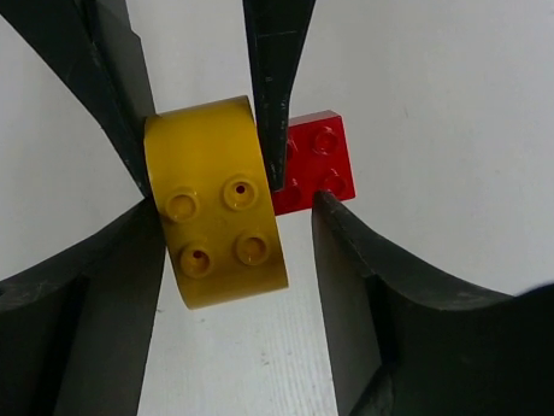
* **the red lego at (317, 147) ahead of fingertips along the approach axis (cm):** 2.5
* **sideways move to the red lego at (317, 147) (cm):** 2.7 to the right
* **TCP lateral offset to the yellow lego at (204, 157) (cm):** 0.9 to the left
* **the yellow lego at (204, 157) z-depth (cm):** 13.1
